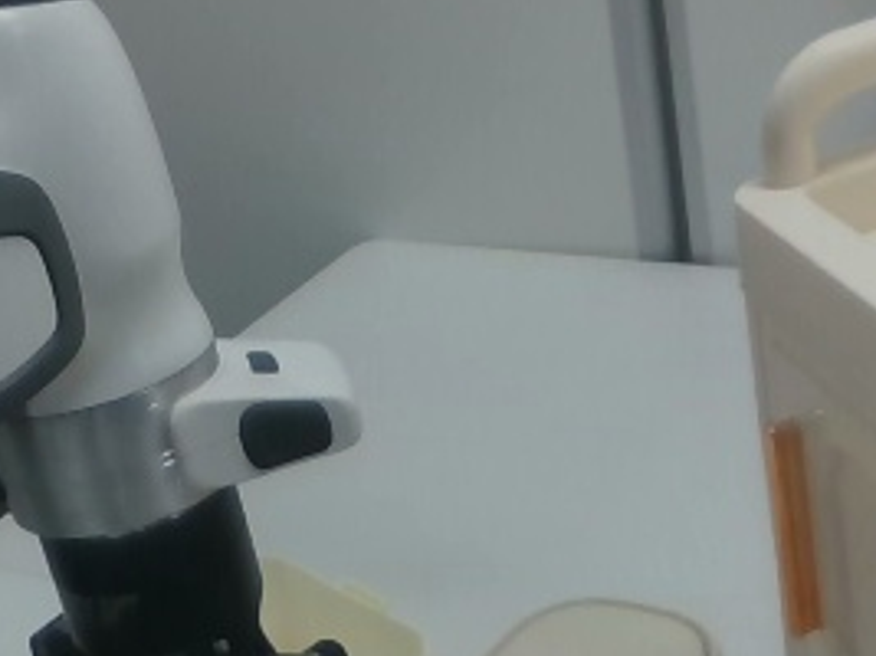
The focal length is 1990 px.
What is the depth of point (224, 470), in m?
0.690
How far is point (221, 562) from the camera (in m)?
0.713
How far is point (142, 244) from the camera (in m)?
0.654
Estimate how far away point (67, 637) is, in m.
0.789
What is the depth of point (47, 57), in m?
0.622
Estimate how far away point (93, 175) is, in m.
0.637
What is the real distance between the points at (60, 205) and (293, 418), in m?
0.111
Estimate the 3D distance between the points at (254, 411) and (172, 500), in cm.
4.2
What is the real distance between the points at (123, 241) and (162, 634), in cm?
14.4
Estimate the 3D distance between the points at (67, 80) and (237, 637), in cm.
20.8
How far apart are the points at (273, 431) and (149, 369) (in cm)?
5.1
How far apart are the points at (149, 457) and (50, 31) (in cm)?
14.2
